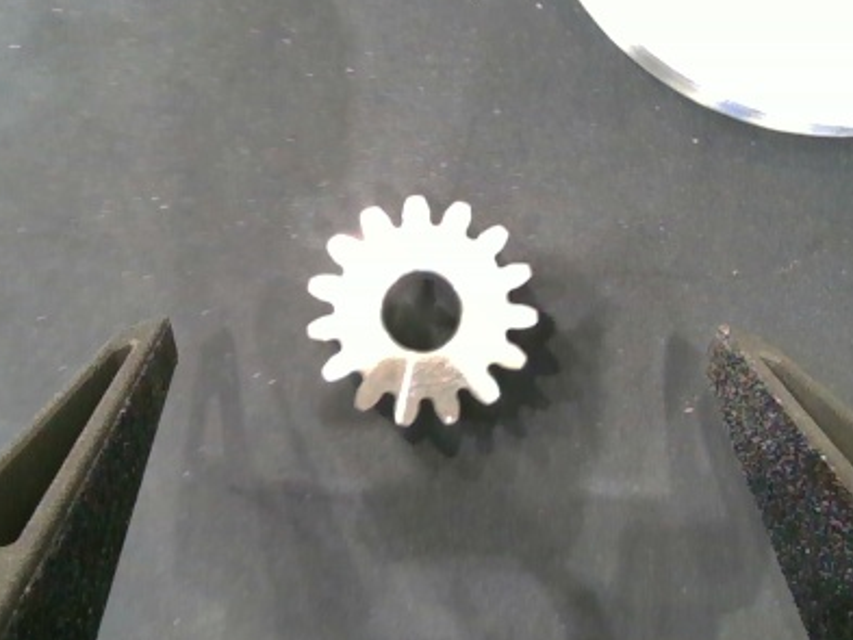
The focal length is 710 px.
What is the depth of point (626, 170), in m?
0.151
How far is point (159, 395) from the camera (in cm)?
11.9
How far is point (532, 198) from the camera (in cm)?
15.2
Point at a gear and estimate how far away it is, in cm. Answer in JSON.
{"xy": [413, 248], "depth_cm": 13.2}
